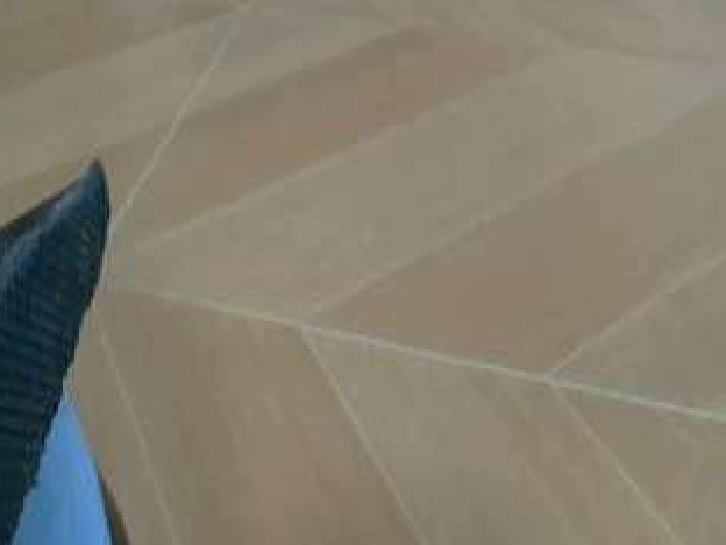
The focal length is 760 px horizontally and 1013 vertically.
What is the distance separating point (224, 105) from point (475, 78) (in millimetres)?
288

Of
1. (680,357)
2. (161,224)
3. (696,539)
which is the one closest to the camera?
(696,539)

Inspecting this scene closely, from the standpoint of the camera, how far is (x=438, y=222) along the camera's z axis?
0.711 metres

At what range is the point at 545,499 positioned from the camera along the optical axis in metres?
0.536

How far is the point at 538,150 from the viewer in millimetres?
774

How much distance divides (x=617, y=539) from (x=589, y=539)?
0.061ft

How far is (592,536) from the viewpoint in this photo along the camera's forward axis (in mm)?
520

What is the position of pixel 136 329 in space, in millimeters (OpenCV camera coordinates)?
(-191, 35, 638)

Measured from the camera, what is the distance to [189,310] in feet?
2.129

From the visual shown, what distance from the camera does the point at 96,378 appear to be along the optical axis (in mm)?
607

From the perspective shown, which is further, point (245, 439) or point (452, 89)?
point (452, 89)

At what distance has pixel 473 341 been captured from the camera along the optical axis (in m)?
0.621

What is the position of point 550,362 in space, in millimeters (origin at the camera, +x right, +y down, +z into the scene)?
(151, 53, 609)

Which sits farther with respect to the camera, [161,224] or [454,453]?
[161,224]

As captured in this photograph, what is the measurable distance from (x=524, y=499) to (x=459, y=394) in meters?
0.082

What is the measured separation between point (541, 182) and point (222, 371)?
1.118 ft

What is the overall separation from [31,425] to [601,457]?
1.694 ft

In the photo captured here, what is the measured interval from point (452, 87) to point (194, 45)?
0.323 metres

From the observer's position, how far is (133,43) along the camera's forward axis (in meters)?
0.918

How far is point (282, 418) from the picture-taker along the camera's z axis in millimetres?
581

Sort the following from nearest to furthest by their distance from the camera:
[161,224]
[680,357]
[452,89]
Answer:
[680,357]
[161,224]
[452,89]

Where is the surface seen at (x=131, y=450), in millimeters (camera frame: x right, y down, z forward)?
(-172, 99, 567)
